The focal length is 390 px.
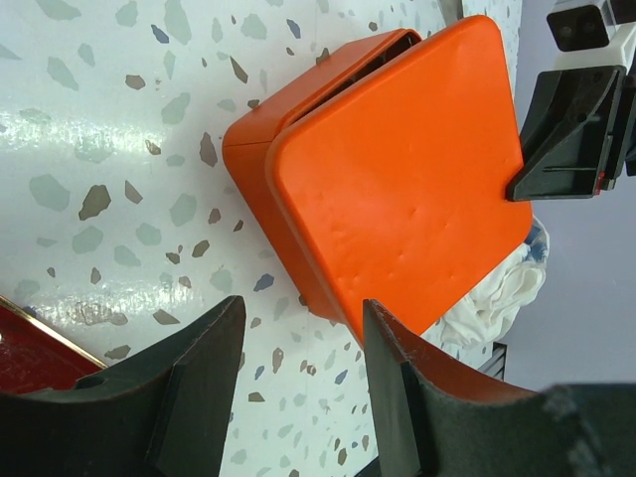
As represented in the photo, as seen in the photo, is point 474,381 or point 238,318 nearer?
point 474,381

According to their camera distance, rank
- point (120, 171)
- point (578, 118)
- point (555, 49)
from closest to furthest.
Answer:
point (120, 171), point (578, 118), point (555, 49)

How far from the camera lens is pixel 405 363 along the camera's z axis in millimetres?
83

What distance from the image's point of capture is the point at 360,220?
22.3 centimetres

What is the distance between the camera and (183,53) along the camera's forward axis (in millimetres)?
226

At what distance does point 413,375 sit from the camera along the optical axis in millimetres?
76

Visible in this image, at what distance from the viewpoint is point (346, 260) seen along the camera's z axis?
0.734 feet

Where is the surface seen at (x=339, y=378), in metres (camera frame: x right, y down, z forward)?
(0.015, 0.132, 0.375)

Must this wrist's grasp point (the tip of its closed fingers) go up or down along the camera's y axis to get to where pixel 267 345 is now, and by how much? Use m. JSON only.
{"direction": "down", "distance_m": 0.056}

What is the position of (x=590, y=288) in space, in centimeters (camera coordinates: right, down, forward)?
(46.3, 8.2, 66.6)

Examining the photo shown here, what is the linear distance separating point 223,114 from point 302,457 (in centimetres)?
29.6

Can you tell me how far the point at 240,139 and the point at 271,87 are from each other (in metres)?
0.06

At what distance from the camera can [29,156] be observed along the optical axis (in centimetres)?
17.7

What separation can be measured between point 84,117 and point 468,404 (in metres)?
0.22

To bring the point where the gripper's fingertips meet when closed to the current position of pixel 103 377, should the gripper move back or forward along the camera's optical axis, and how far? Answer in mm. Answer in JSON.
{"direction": "back", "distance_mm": 74}

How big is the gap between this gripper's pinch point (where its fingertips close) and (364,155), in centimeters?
10.2

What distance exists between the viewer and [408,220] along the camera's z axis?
0.24m

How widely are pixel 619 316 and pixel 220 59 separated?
731mm

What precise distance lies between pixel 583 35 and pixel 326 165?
27.1 cm

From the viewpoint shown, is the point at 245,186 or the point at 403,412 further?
the point at 245,186

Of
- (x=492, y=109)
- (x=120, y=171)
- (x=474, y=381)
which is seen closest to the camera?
(x=474, y=381)

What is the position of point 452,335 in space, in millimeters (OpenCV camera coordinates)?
(179, 131, 538)

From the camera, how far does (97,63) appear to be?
19.4 cm

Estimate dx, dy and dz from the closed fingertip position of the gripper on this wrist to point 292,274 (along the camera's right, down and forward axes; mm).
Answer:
(-16, 1, 153)

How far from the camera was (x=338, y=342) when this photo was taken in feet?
1.21

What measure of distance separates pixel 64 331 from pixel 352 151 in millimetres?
176

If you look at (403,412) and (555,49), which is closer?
(403,412)
